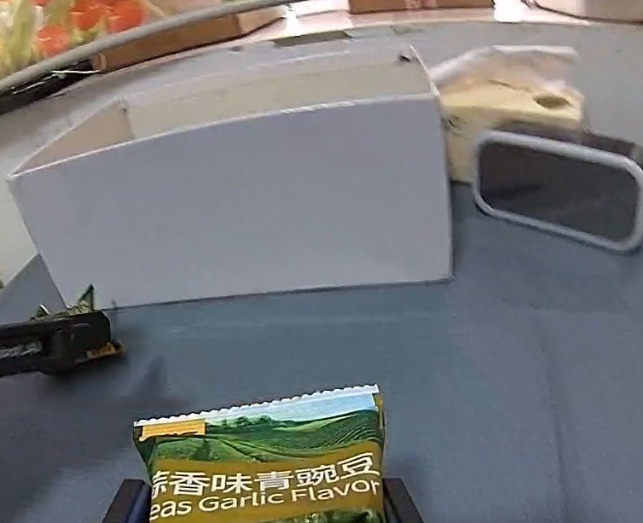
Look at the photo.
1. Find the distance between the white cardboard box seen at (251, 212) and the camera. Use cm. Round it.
Maybe 32 cm.
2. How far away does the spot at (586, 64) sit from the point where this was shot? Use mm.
535 mm.
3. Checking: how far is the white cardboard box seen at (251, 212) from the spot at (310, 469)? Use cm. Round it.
Straight line: 22 cm.
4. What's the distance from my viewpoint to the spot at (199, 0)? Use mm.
It's 560 mm away.
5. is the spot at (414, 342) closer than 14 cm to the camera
Nope
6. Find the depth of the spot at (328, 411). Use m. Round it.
0.14 m.
